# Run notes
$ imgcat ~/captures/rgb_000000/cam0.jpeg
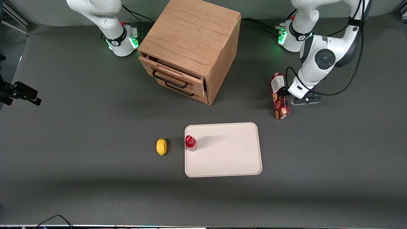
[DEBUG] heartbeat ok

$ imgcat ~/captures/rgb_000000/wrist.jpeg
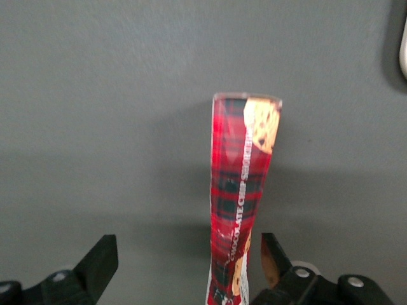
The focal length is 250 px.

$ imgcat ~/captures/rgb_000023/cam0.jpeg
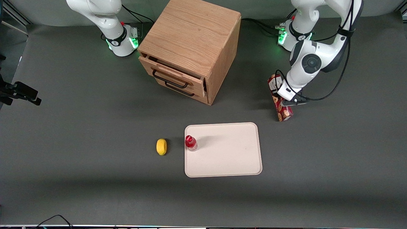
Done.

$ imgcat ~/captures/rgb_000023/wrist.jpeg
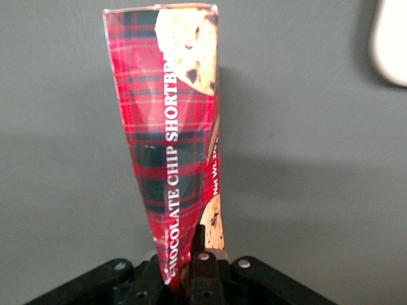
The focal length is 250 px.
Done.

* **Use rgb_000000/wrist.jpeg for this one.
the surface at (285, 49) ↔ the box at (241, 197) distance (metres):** 0.146
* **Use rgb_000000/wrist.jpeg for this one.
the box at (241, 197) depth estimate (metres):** 0.139
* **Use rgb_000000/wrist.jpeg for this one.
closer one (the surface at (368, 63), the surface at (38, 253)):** surface at (368, 63)
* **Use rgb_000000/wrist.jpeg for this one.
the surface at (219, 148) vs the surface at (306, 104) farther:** surface at (306, 104)
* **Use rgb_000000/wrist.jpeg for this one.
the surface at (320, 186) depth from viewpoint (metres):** 0.238
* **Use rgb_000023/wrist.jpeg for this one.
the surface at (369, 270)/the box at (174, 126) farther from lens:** surface at (369, 270)
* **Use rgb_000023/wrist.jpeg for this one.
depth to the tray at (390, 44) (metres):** 0.189
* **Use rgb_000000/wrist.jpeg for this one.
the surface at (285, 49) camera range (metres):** 0.213
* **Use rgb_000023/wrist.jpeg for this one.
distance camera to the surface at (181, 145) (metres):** 0.084
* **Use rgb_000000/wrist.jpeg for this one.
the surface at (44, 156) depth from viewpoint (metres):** 0.237
